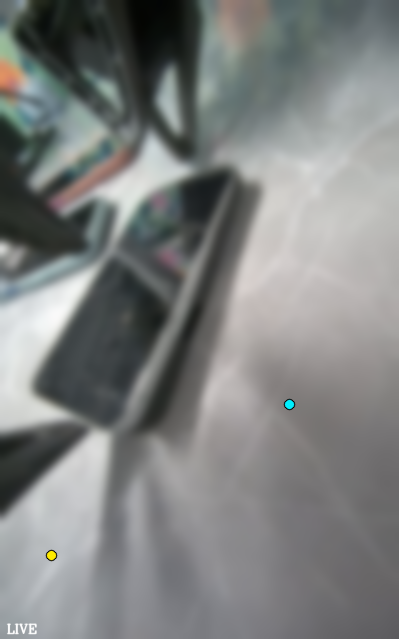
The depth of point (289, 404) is 7.7 centimetres.
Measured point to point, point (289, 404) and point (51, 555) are 11.3 centimetres apart.
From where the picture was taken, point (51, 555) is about 9.3 centimetres away.
